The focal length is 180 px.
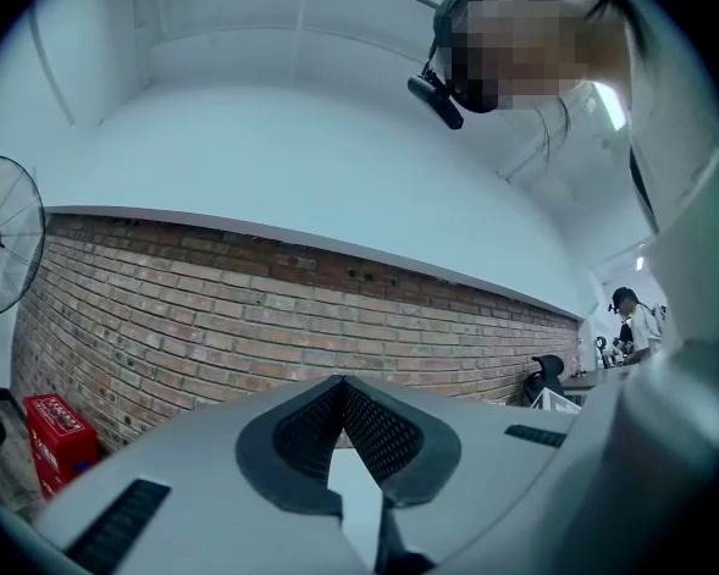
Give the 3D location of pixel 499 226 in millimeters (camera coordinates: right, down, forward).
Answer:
(1074, -458, 1186)

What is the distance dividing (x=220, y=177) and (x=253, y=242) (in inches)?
12.97

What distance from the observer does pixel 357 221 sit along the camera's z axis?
2.392 feet

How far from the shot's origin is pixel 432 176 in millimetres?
1052

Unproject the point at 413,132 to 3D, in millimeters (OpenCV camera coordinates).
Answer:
(455, -1261, 1209)

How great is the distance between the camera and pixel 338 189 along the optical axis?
2.476 feet

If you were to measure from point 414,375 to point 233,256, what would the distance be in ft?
3.048

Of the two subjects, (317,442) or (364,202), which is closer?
(317,442)

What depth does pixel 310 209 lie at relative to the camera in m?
0.678

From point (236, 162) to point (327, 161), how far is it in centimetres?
43.8

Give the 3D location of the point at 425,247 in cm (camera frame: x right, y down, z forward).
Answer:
(30.3, -18.4, 81.2)

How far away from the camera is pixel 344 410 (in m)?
0.100

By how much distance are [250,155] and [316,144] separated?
35.0 centimetres

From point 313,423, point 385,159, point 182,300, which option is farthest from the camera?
point 385,159

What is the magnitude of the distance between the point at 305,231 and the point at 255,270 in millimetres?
266

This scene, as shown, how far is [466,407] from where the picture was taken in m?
0.068

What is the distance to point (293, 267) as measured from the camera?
2.408 ft

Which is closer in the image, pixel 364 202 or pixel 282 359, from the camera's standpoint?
pixel 282 359

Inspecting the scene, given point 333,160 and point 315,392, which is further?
point 333,160

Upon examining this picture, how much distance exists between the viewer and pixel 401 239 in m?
0.775

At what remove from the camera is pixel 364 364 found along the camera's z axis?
0.703m

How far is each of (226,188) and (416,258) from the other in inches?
33.69

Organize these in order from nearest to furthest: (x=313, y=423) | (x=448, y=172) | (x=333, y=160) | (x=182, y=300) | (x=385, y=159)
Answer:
1. (x=313, y=423)
2. (x=182, y=300)
3. (x=333, y=160)
4. (x=385, y=159)
5. (x=448, y=172)
